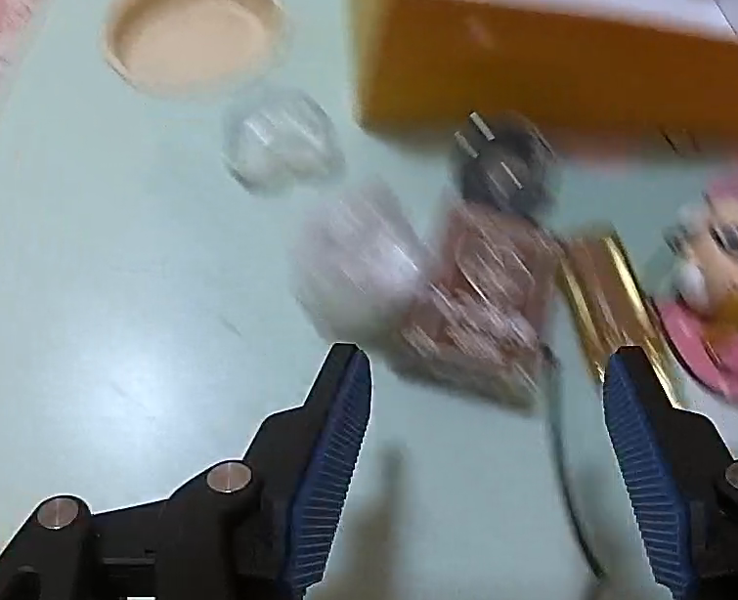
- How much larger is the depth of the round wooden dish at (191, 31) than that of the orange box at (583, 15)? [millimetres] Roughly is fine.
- 71 mm
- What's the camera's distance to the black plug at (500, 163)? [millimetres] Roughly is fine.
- 197 mm
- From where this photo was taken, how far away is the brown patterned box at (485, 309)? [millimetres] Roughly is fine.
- 174 mm
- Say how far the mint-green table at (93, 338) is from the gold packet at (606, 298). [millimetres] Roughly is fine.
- 166 mm
